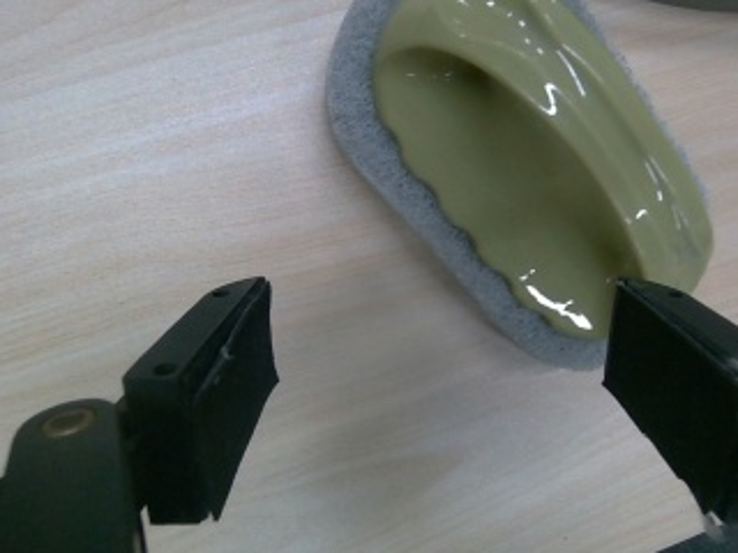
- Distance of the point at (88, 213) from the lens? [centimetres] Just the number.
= 14.8
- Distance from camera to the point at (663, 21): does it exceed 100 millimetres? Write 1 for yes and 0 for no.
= 1
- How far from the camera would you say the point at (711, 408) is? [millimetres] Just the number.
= 70
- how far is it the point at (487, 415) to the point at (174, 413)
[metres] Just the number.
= 0.134
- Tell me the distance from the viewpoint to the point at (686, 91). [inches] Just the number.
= 6.8
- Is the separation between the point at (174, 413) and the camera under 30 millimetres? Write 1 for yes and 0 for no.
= 0
